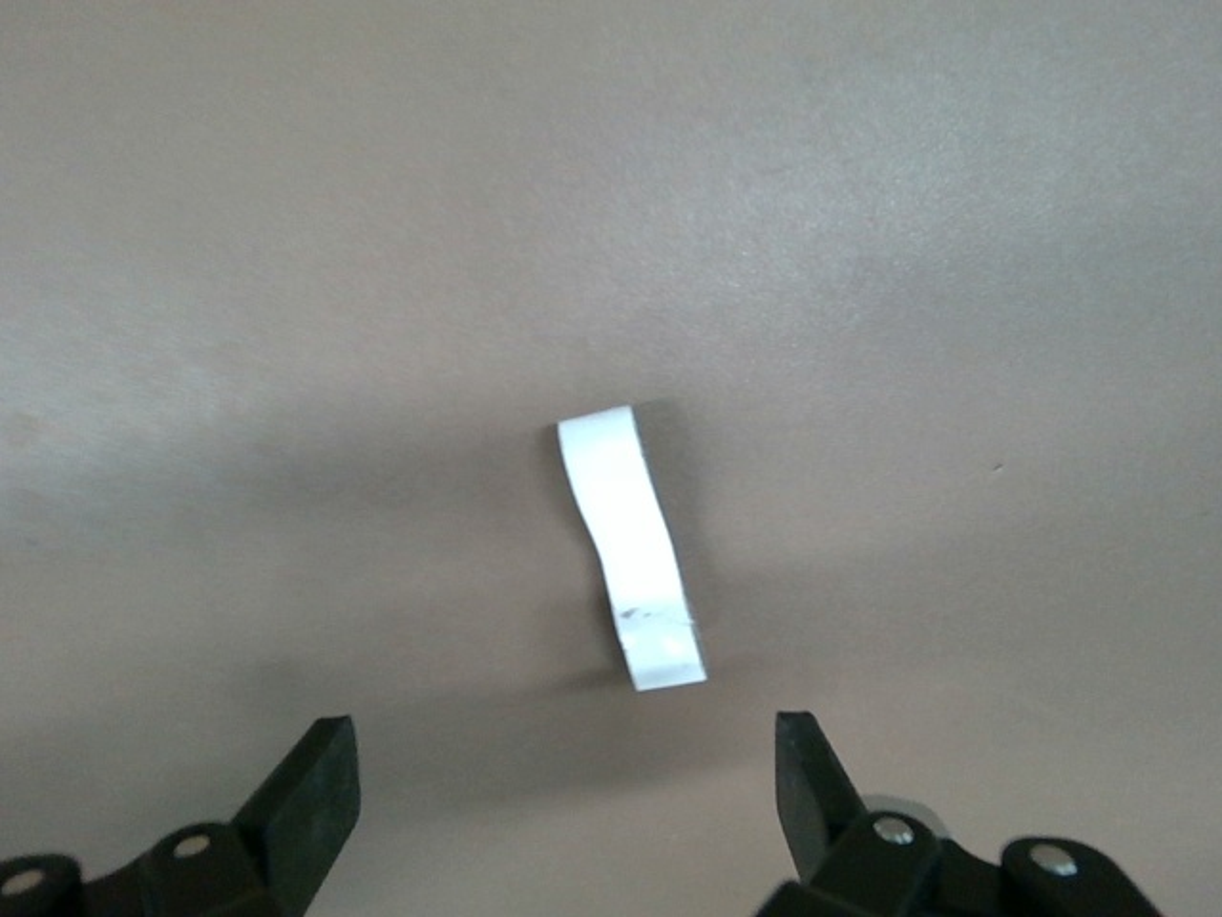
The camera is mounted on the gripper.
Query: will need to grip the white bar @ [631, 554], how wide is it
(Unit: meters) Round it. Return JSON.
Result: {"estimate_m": 0.02}
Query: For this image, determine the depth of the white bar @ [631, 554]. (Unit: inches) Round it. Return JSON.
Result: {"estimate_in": 7}
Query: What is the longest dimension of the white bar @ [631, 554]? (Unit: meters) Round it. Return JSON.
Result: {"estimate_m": 0.07}
